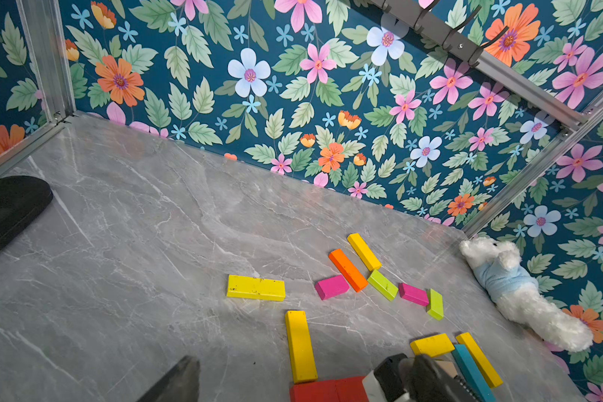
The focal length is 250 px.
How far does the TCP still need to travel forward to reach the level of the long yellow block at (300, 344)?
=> 0.178m
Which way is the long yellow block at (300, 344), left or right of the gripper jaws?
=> Left
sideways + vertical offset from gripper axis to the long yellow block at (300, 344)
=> Left: 0.015m / down: 0.208m
